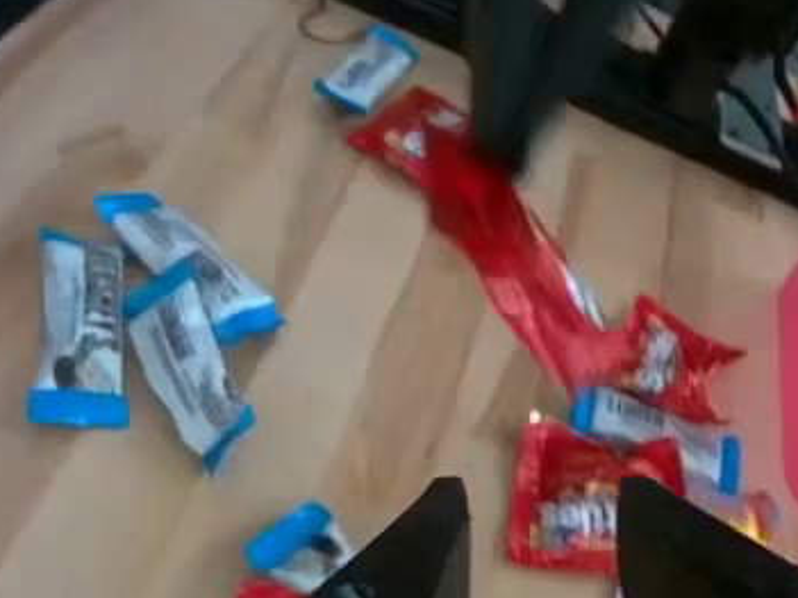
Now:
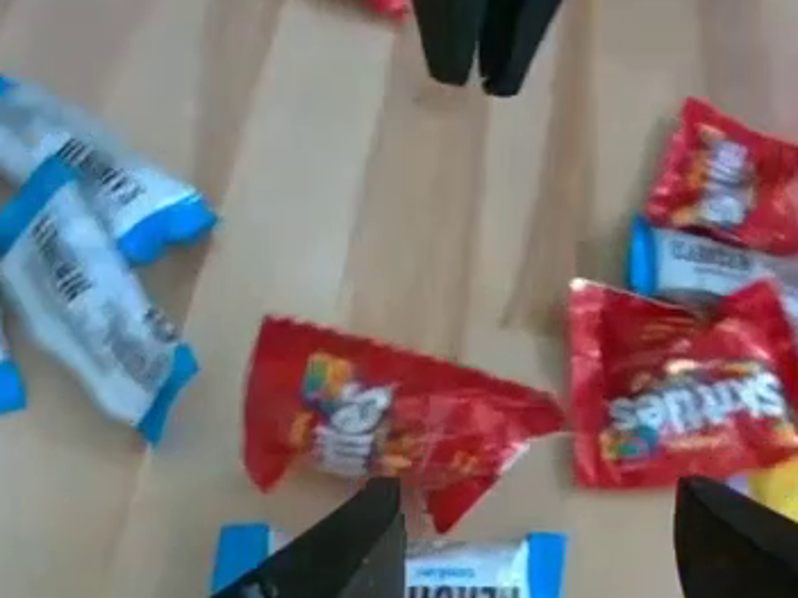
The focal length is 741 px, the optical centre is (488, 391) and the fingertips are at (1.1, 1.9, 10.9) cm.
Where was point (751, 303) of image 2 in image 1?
[657, 451]
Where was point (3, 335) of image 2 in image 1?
[123, 375]
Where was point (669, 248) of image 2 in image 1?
[605, 402]
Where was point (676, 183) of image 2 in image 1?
[621, 354]
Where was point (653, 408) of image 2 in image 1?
[571, 513]
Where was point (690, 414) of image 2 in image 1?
[596, 524]
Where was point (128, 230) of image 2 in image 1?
[222, 319]
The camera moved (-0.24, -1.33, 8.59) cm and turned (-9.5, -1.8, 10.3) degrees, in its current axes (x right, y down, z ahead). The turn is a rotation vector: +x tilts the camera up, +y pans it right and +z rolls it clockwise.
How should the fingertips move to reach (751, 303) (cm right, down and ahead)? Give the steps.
In image 1: (657, 451)
Lens distortion: small
Corrected for the turn = (657, 451) rotated by (9.5, 1.8, -10.3) degrees = (679, 295)
Shift in x = 679 − 751 = -72 px
Pixels from centre = 679 − 488 = 191 px
Depth = (focal length × move right − pixels from centre × move ahead) ÷ shift = (741 × (-0.24) − 191 × 8.59) ÷ (-72) = (-177.84 − 1640.69) ÷ (-72) = -1818.53 ÷ (-72) = 25.3 cm
Right of the camera = (x − centre x) × depth ÷ focal length = (751 − 488) × 25.3 ÷ 741 = 9.0 cm
Down from the camera = (y − centre y) × depth ÷ focal length = (303 − 391) × 25.3 ÷ 741 = -3.0 cm
Offset = (right, down, depth) − fingertips = (9.0, -3.0, 25.3) − (1.1, 1.9, 10.9) = (7.9, -4.9, 14.4) cm
Would the fingertips close on that exact spot? no
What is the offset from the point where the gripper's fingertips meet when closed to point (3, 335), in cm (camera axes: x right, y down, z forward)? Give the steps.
In image 1: (123, 375)
Lens distortion: small
Corrected for the turn = (123, 375) rotated by (9.5, 1.8, -10.3) degrees = (140, 316)
Shift in x = 140 − 3 = 137 px
Pixels from centre = 140 − 488 = -348 px
Depth = (focal length × move right − pixels from centre × move ahead) ÷ shift = (741 × (-0.24) − (-348) × 8.59) ÷ 137 = (-177.84 − (-2989.32)) ÷ 137 = 2811.48 ÷ 137 = 20.5 cm
Right of the camera ≈ -13.6 cm
Down from the camera ≈ -1.6 cm
Offset = (right, down, depth) − fingertips = (-13.6, -1.6, 20.5) − (1.1, 1.9, 10.9) = (-14.7, -3.5, 9.6) cm
Would the fingertips close on that exact spot? no
